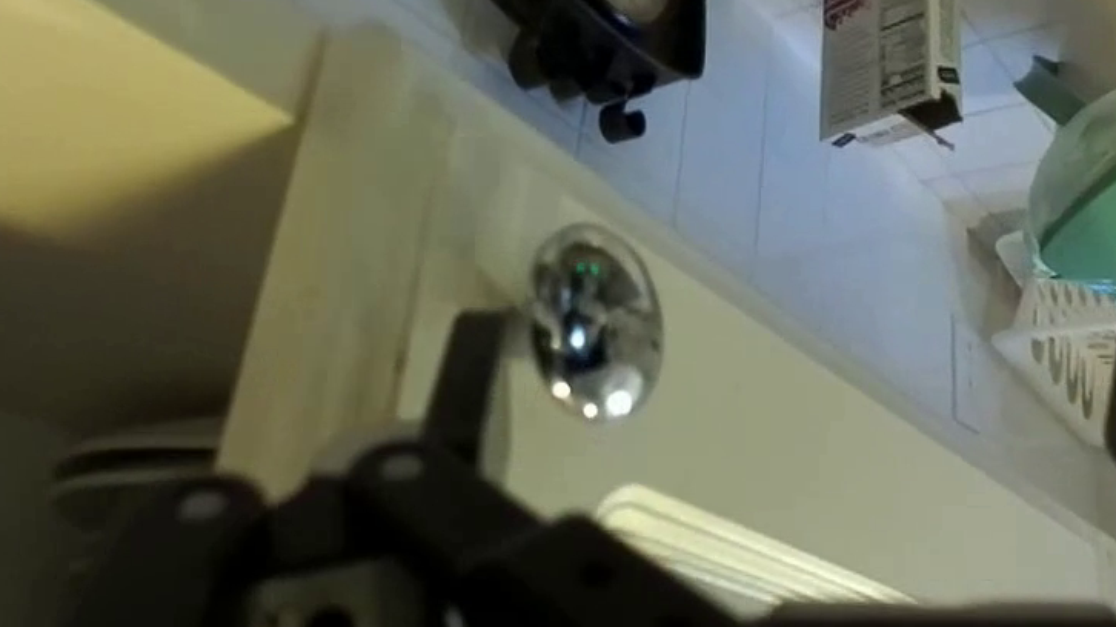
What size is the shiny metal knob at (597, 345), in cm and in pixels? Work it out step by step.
True span ≈ 3.1 cm
Opposite edges: (584, 224), (606, 419)
Span in pixels = √((606 − 584)² + (419 − 224)²) = 196 px
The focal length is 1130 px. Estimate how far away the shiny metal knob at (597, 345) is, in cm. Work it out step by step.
Depth = focal length × true span / span in pixels = 1130 × 3.1 / 196 = 17.9 cm
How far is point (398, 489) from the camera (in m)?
0.111
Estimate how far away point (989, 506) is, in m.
0.337
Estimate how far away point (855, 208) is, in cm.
103.5
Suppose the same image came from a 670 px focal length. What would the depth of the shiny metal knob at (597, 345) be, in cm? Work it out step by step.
Depth = focal length × true span / span in pixels = 670 × 3.1 / 196 = 10.6 cm
